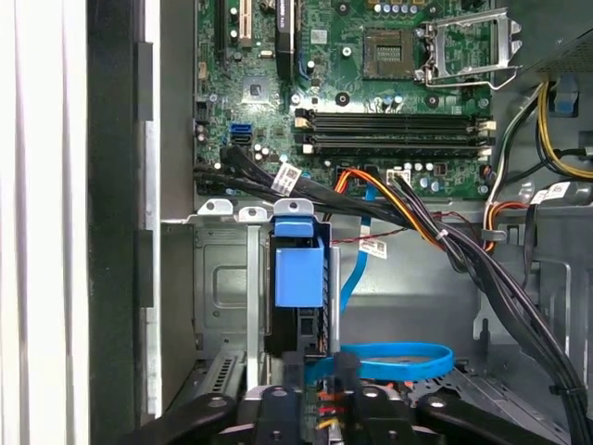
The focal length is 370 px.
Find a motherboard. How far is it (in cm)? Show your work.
Location: (308, 83)
Opposite edges: (195, 99), (489, 99)
Size in pixels = 489 - 195 = 294 px
Actual size ≈ 24.3 cm
Distance = focal length × actual size / size in pixels = 370 × 24.3 / 294 = 30.6 cm
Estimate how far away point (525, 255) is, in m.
0.241
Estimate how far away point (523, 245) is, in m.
0.248
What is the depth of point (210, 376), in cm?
26.8
